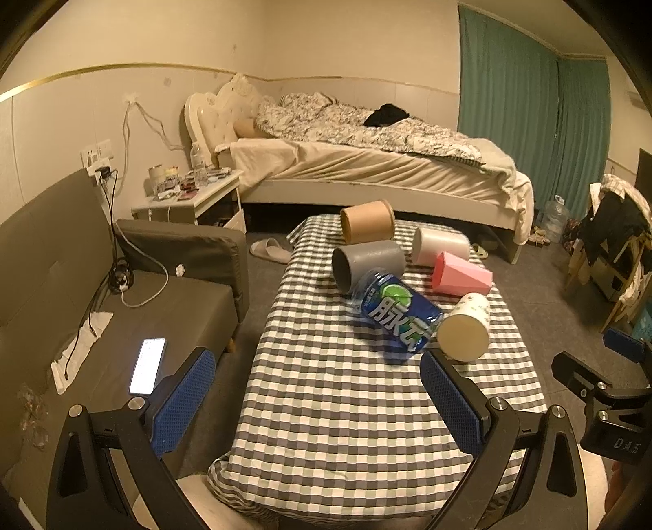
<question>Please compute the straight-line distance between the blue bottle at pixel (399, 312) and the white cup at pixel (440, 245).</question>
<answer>19.6 centimetres.</answer>
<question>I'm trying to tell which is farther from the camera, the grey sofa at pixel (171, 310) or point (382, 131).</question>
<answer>Point (382, 131).</answer>
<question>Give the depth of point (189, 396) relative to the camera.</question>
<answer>8.2 centimetres.</answer>
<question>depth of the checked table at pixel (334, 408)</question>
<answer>24.3 centimetres.</answer>
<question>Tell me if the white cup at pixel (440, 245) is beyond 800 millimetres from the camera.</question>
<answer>No.</answer>
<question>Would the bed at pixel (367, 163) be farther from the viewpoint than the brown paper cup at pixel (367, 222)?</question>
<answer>Yes.</answer>
